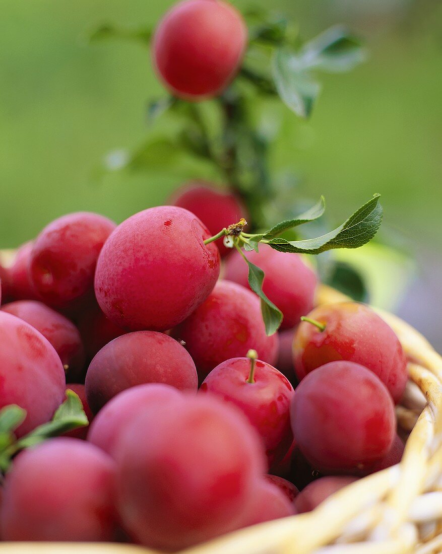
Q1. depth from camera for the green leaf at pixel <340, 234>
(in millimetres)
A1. about 241 mm

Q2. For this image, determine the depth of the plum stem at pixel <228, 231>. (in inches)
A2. about 9.5 in

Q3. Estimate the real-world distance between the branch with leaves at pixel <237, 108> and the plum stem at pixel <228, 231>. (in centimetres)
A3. about 16.8 cm

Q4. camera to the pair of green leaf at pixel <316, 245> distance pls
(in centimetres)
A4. about 24.0 cm

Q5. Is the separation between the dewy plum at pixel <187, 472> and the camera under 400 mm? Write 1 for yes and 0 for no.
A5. 1

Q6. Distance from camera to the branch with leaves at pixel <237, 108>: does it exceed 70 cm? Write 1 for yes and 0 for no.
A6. 0

